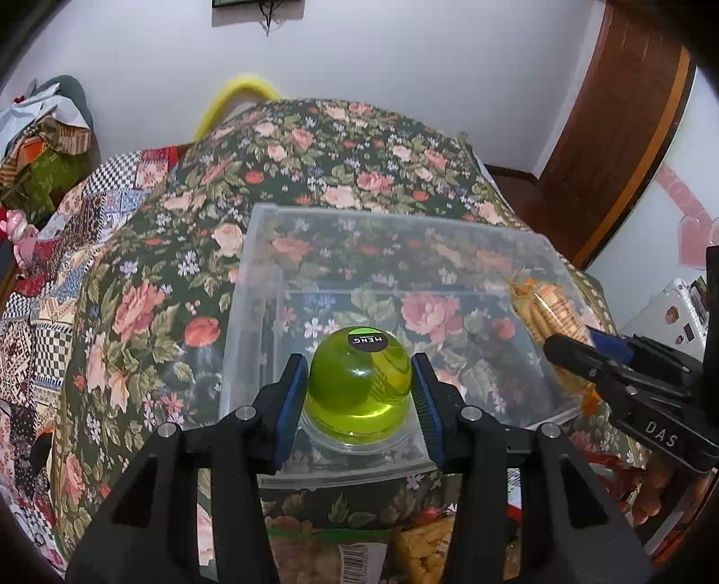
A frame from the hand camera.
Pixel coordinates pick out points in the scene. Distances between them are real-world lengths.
Any idea how far the spot at pixel (588, 323) is from the spot at pixel (565, 280)? -> It's about 44 mm.
Estimate depth: the spot at pixel (565, 280). -> Close to 192 mm.
Is it the spot at pixel (342, 120) or the spot at pixel (391, 296) that's farther from the camera? -> That would be the spot at pixel (342, 120).
What's the camera depth reading for the spot at pixel (226, 219)? -> It's 289 mm away.
For this image, determine the depth of the spot at pixel (588, 323). -> I'd say 166 mm.
Compute the depth of the spot at pixel (400, 94) in camera coordinates. -> It's roughly 1192 mm from the lens.
Let me know the depth of the spot at pixel (428, 61). -> Around 1037 mm.
